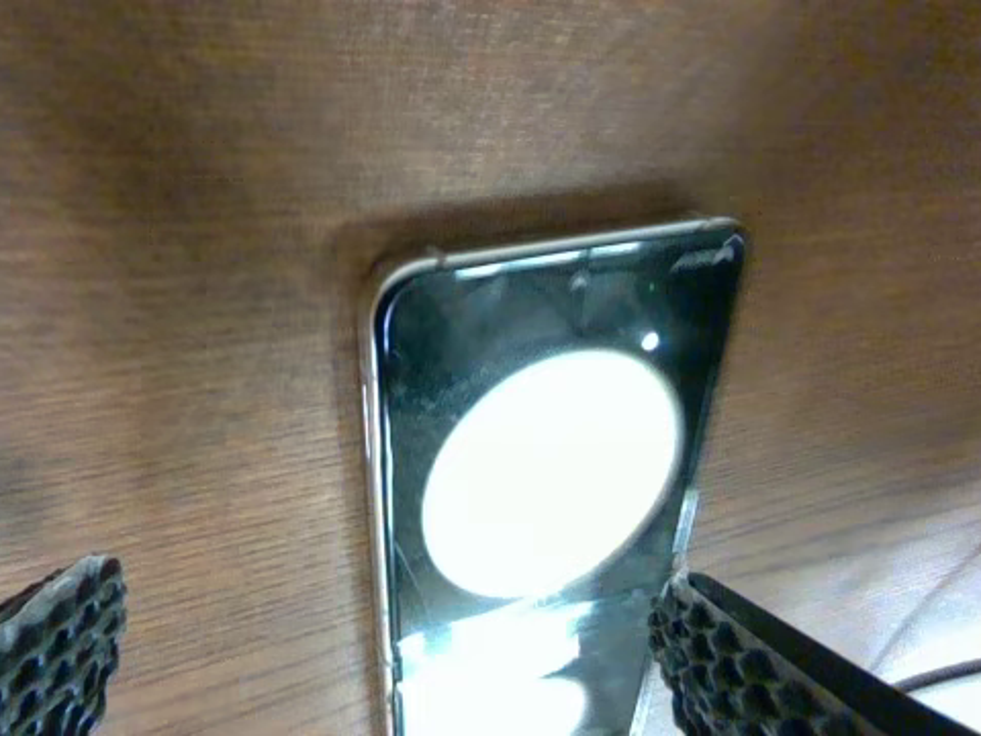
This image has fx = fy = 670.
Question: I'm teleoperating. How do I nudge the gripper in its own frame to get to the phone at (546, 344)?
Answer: The move is 25 millimeters right, 27 millimeters up and 31 millimeters forward.

